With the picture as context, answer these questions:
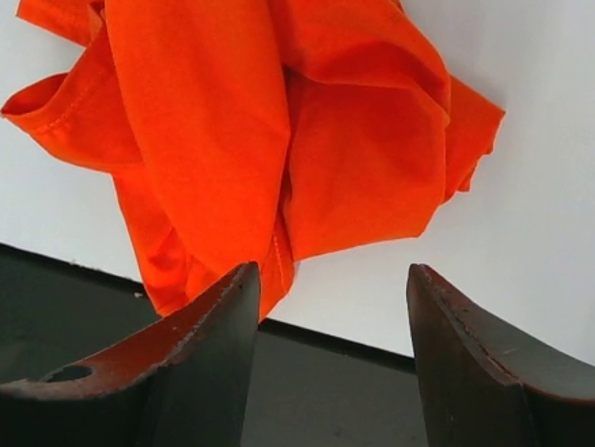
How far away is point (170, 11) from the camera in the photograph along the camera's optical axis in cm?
23.3

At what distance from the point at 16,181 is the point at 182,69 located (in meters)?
0.185

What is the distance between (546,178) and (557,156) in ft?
0.047

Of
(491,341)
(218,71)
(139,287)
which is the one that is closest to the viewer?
(491,341)

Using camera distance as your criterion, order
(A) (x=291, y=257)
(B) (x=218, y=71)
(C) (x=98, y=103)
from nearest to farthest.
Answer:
(B) (x=218, y=71)
(C) (x=98, y=103)
(A) (x=291, y=257)

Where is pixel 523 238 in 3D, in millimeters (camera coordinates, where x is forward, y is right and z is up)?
(322, 141, -9)

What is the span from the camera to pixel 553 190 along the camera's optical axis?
0.312 m

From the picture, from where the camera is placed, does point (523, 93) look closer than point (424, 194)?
No

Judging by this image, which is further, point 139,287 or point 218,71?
point 139,287

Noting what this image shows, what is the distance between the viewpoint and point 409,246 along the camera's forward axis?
336 millimetres

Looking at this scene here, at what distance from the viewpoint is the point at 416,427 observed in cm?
36.2

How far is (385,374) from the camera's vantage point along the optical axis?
0.358m

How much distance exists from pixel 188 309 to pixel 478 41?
259mm

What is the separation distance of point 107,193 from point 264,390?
17.2 centimetres

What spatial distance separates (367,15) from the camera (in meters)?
0.225

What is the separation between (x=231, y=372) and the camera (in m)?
0.115

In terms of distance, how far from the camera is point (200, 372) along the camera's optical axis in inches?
3.54

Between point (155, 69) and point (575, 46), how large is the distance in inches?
9.09

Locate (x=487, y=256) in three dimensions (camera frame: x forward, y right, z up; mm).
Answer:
(329, 120, -21)

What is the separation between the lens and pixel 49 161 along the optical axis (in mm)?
364

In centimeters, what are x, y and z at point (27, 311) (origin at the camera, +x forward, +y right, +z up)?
(39.1, -19.1, -6.3)

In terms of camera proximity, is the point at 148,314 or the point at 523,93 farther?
the point at 148,314
